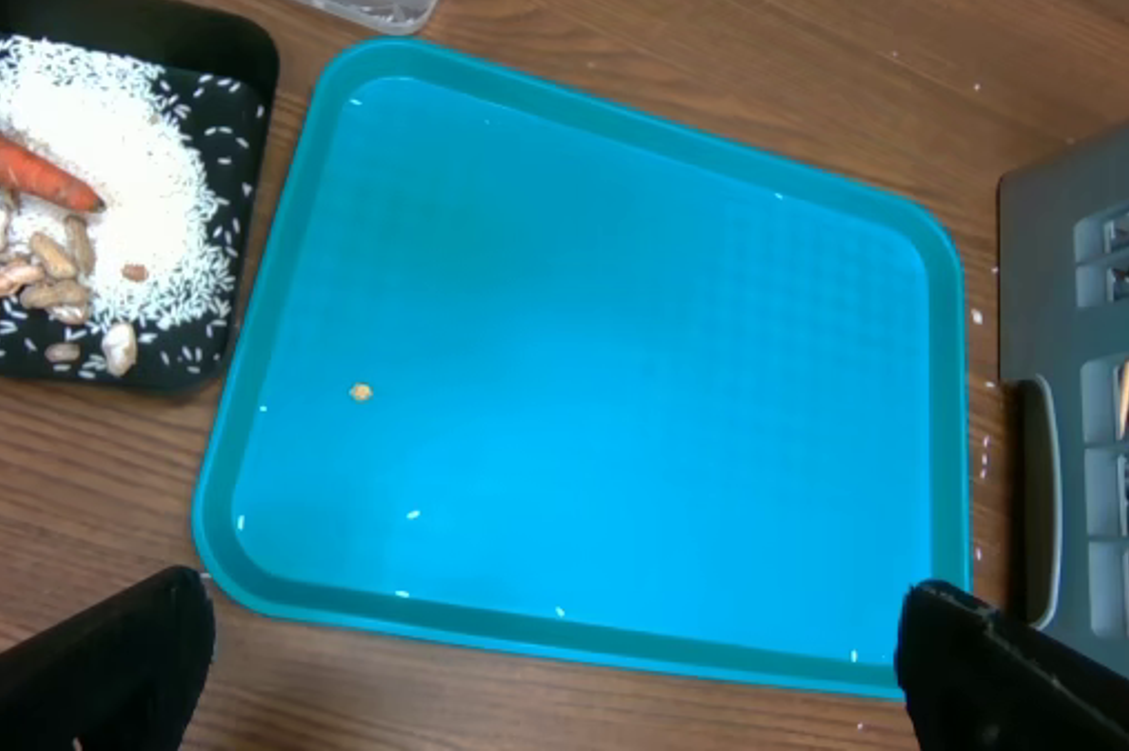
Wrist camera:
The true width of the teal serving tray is 41 centimeters.
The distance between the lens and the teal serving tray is 38 centimeters.
